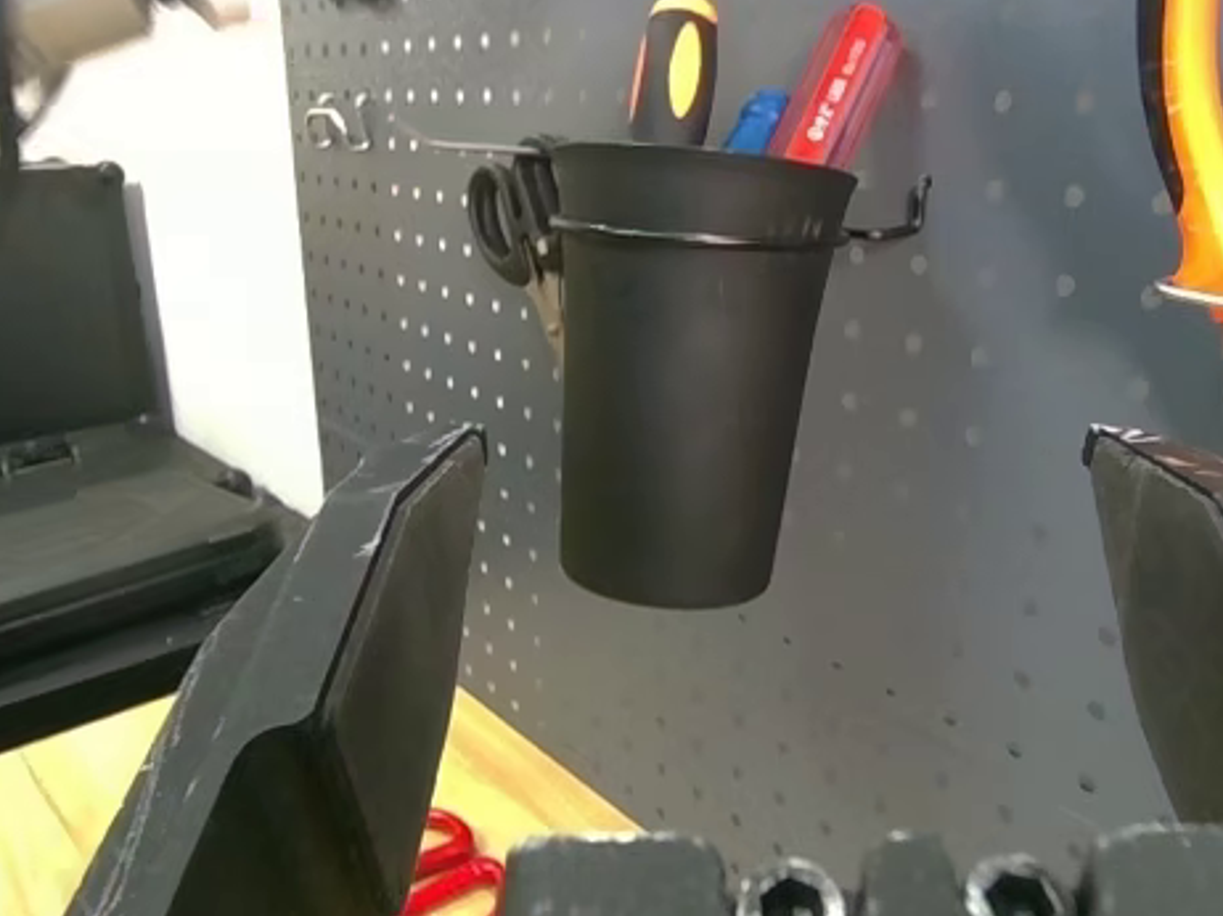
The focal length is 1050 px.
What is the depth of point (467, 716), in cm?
58.5
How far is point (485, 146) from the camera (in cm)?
48.4
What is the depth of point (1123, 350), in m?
0.28
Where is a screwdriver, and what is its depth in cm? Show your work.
Position in the image: (673, 91)
Endpoints: (636, 65), (712, 71)
Span in the image = sqrt((712 - 636)^2 + (71 - 65)^2) = 76 px
Physical span ≈ 2.3 cm
Depth = focal length * physical span / span in the image = 1050 * 2.3 / 76 = 31.8 cm
